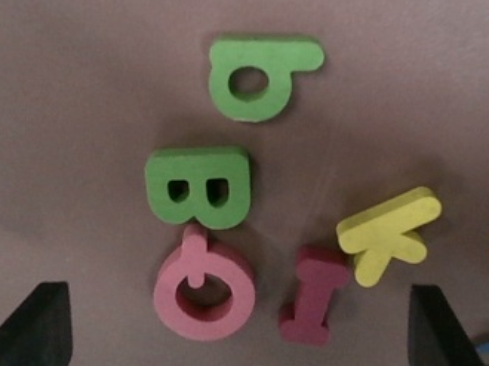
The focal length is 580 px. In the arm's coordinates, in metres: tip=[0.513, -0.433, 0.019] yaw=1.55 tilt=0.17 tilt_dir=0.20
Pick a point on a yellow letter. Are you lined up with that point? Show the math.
Yellow letter: pixel (387, 236)
Going straight down, the gripper lands at: (241, 281)
Error right in the image ≈ 0.046 m
Error up in the image ≈ 0.015 m
Image right, in the arm's axes = (cos(yaw), sin(yaw)) = (cos(1.55), sin(1.55)) = (0.021, 1.000)
Image up, in the arm's axes = (-sin(yaw), cos(yaw)) = (-1.000, 0.021)
Move = error right × image right + error up × image up = 0.046 × (0.021, 1.000) + 0.015 × (-1.000, 0.021) = (-0.014, 0.046) m
Goal = tip + move = (0.513, -0.433) + (-0.014, 0.046) = (0.499, -0.387) m
Length of the move = √((-0.014)² + 0.046²) = 0.048 m
Lined up (within 0.02 m)? 0.048 ≥ 0.02, so no
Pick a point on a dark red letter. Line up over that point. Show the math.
Dark red letter: pixel (313, 294)
Going straight down, the gripper lands at: (241, 281)
Error right in the image ≈ 0.023 m
Error up in the image ≈ -0.006 m
Image right, in the arm's axes = (cos(yaw), sin(yaw)) = (cos(1.55), sin(1.55)) = (0.021, 1.000)
Image up, in the arm's axes = (-sin(yaw), cos(yaw)) = (-1.000, 0.021)
Move = error right × image right + error up × image up = 0.023 × (0.021, 1.000) + (-0.006) × (-1.000, 0.021) = (0.006, 0.023) m
Goal = tip + move = (0.513, -0.433) + (0.006, 0.023) = (0.519, -0.410) m
Length of the move = √(0.006² + 0.023²) = 0.024 m
Lined up before the move (within 0.02 m)? 0.024 ≥ 0.02, so no
